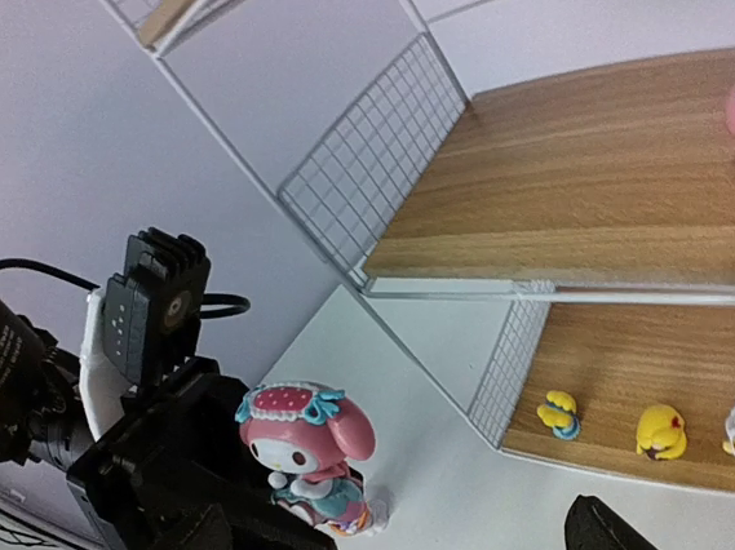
For someone standing across from the camera and looking straight back at it, is the yellow toy at (558, 413) to the right or left of the pink-and-white toy at (302, 427)? -> left
In standard image pixel coordinates, would the check x(the pink-and-white toy at (302, 427)) > x(the yellow toy at (558, 413)) pass? -> no
When painting this scene from back to front, would the pink-and-white toy at (302, 427) be painted after the bottom tier? -> yes
